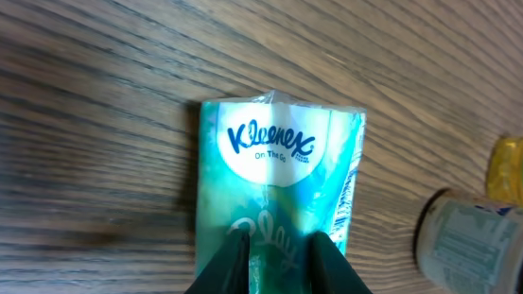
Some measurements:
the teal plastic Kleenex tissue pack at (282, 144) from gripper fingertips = 3.2 centimeters
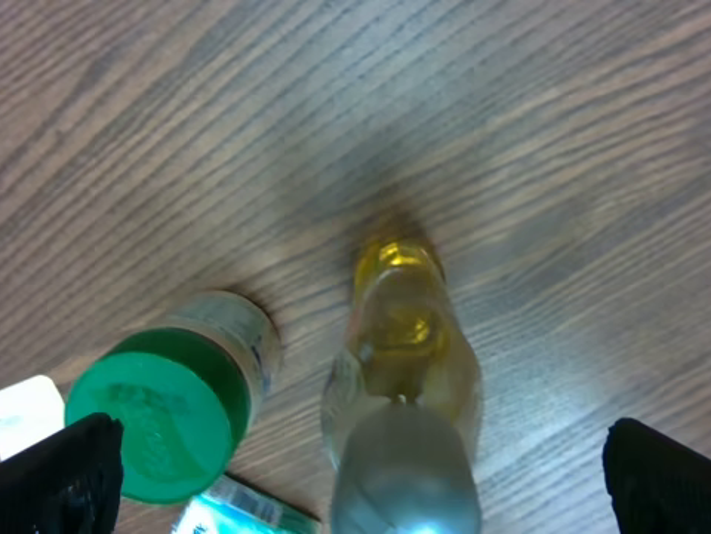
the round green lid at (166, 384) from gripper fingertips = 11.2 centimeters
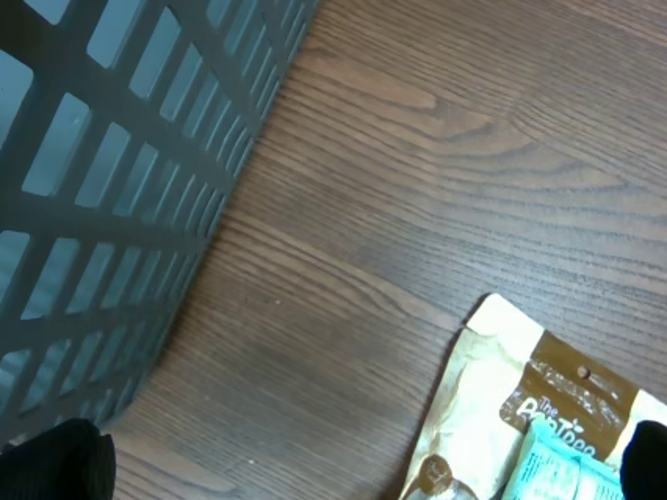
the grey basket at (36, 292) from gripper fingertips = 11.9 centimeters
